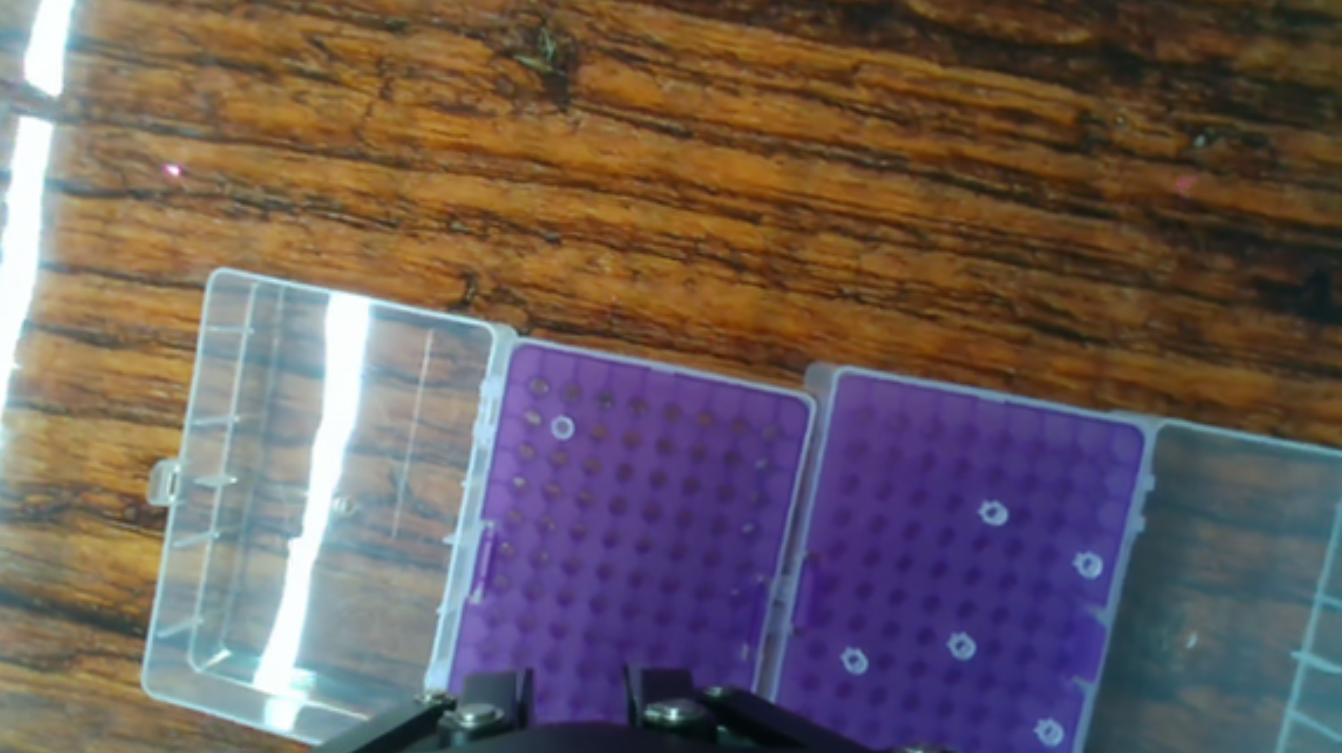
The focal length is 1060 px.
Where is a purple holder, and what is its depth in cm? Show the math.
Pixel: (646, 451)
Edge pixels: (484, 520), (775, 574)
Apparent size = √((775 - 484)² + (574 - 520)²) = 296 px
Actual size ≈ 7.8 cm
Depth = focal length · actual size / apparent size = 1060 · 7.8 / 296 = 27.9 cm
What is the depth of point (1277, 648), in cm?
32.0
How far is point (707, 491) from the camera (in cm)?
27.8
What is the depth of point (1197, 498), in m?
0.317
